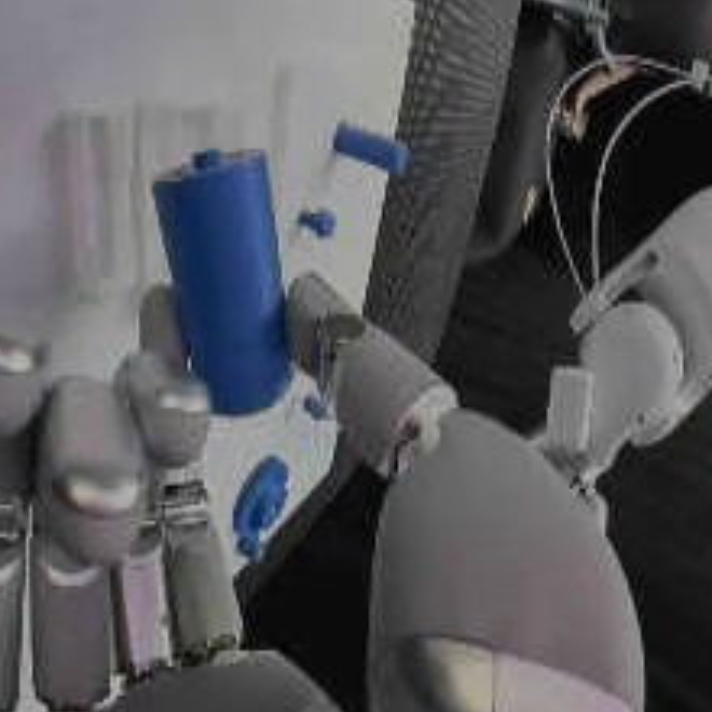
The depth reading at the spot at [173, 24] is 0.135m.
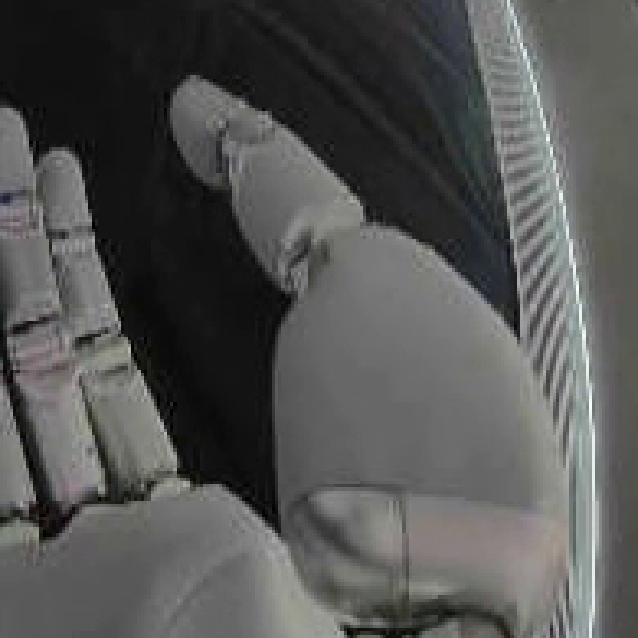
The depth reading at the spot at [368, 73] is 1.307m.
